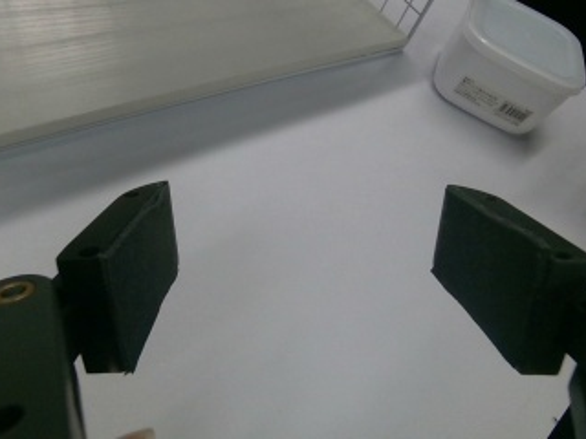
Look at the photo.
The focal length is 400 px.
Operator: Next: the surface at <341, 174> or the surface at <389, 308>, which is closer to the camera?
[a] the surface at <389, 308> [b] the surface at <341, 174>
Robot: a
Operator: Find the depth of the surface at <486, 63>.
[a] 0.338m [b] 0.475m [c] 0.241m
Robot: a
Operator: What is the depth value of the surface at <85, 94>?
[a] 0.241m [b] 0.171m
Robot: a
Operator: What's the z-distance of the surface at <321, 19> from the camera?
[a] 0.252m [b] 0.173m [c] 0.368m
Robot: c
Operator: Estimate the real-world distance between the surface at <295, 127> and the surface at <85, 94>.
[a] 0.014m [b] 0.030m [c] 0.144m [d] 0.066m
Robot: c
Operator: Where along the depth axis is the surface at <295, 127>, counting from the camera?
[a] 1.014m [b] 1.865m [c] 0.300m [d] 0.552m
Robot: c
